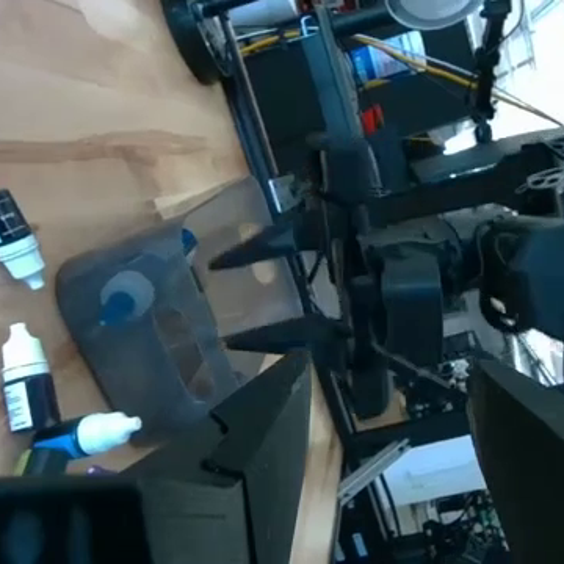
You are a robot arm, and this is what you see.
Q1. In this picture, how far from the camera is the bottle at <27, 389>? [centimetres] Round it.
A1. around 18 cm

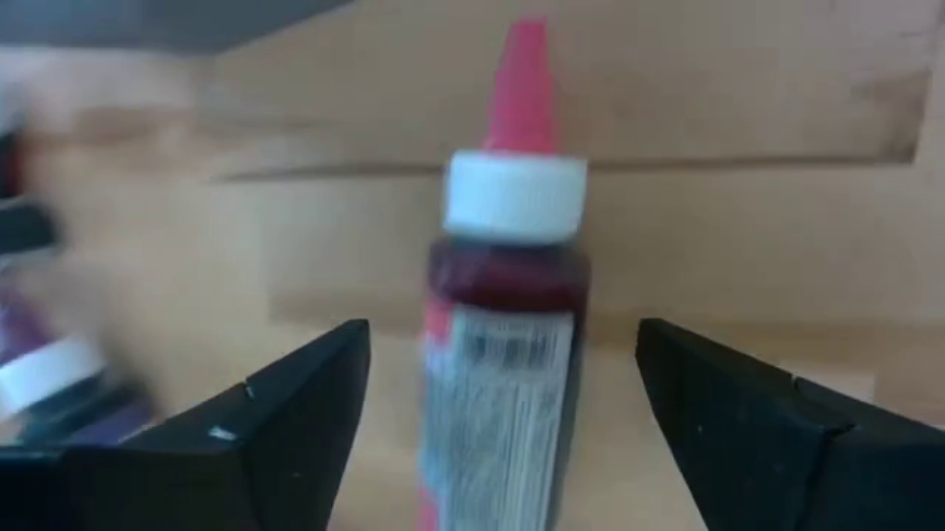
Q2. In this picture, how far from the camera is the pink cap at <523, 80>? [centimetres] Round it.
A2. around 10 cm

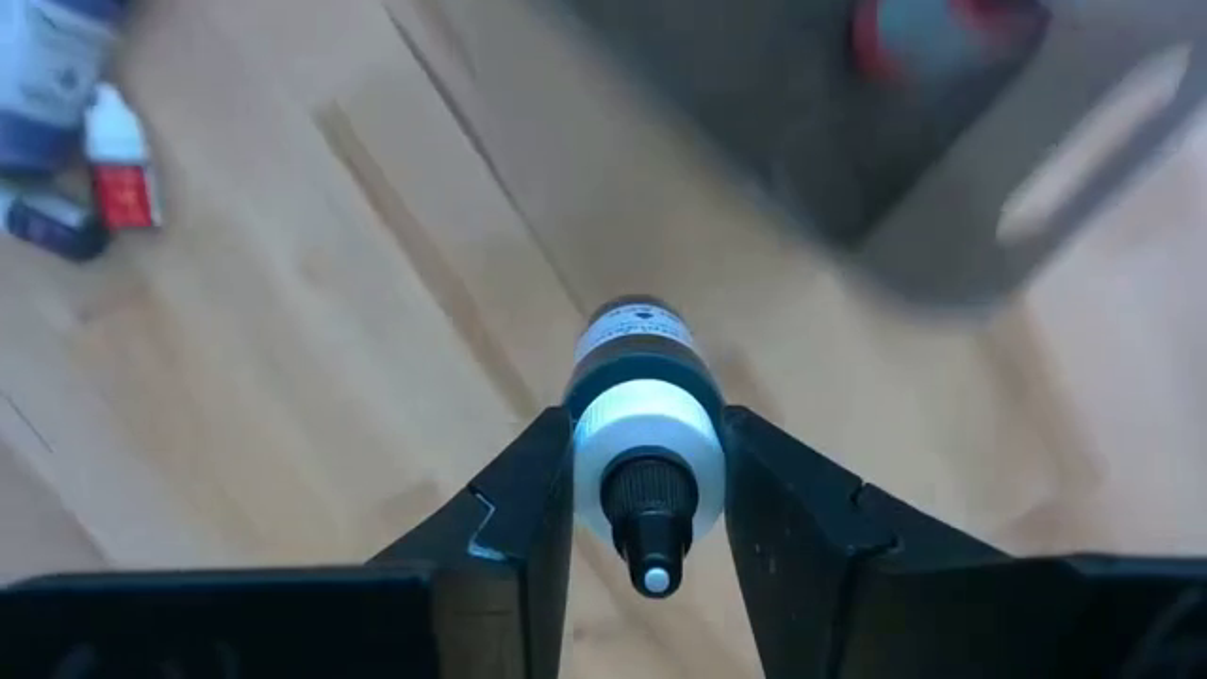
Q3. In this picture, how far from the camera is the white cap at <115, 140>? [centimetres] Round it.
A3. around 22 cm

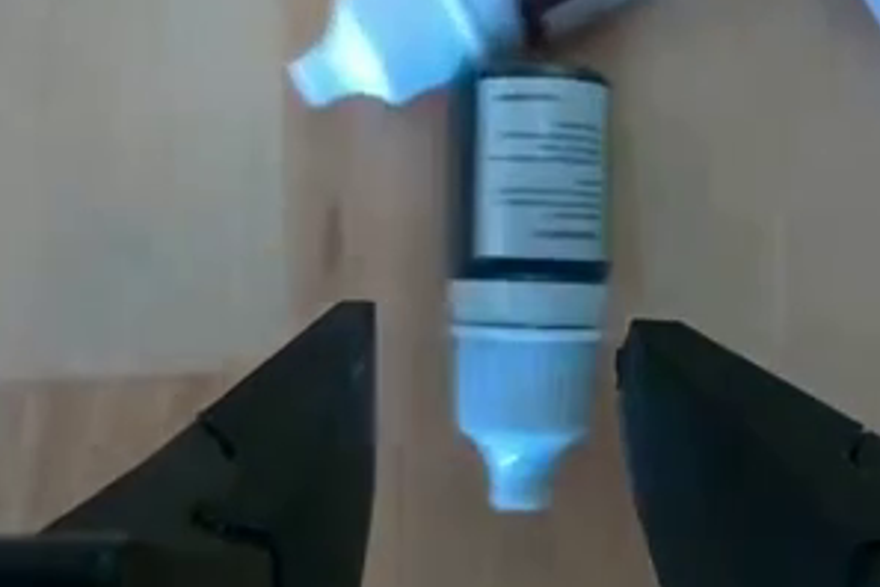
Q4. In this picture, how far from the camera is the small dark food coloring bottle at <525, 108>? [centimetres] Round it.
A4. around 10 cm

